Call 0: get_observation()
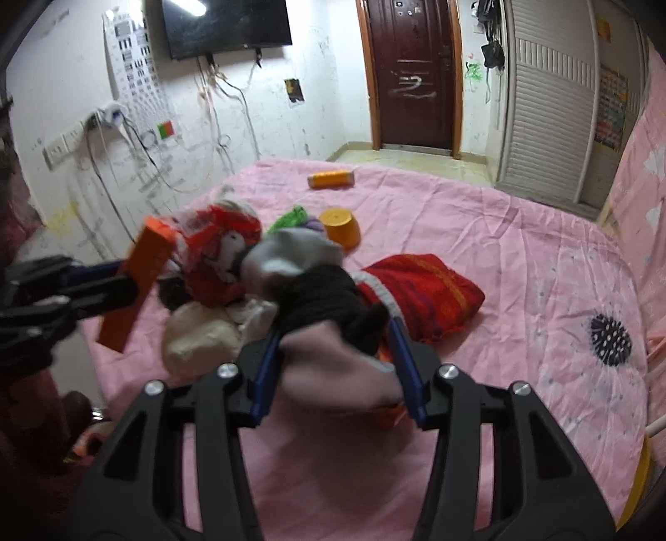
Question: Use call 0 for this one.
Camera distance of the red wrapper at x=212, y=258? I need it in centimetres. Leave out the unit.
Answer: 14.1

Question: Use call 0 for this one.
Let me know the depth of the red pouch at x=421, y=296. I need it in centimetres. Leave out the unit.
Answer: 14.6

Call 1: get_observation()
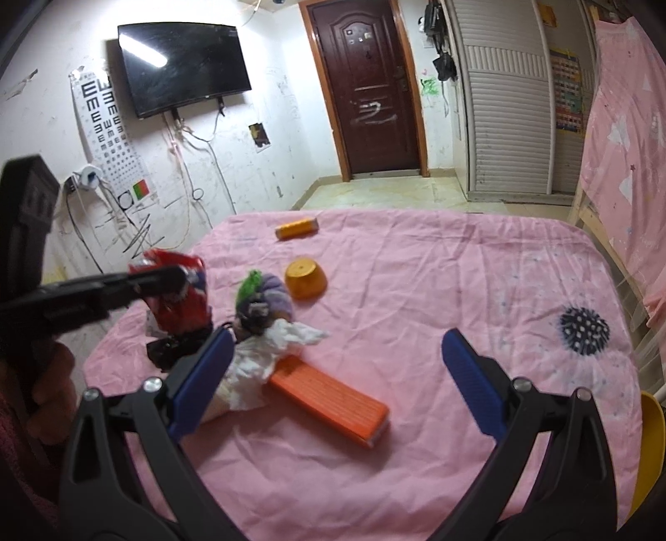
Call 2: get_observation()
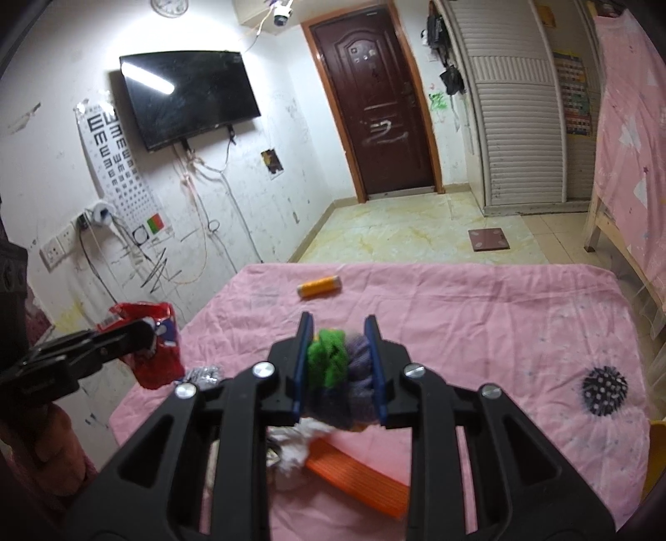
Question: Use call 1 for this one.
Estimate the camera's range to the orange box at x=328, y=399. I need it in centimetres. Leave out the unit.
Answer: 13.1

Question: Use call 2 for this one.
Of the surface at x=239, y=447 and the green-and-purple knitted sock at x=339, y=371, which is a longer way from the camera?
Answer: green-and-purple knitted sock at x=339, y=371

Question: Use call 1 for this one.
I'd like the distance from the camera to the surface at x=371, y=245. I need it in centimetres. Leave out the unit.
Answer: 27.9

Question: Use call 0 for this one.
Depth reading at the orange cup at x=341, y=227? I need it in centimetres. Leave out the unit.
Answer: 21.0

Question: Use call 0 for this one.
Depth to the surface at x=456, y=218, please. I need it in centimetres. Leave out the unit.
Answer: 22.9

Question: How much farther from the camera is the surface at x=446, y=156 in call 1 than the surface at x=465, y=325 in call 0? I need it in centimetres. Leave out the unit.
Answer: 205.4

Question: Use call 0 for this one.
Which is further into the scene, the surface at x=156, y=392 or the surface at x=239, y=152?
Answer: surface at x=239, y=152

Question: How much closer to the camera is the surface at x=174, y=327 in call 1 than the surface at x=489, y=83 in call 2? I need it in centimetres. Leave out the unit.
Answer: 102.1

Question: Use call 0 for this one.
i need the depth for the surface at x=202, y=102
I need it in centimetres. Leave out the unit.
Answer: 92.3

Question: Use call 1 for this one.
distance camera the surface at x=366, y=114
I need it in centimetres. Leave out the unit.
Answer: 220.9

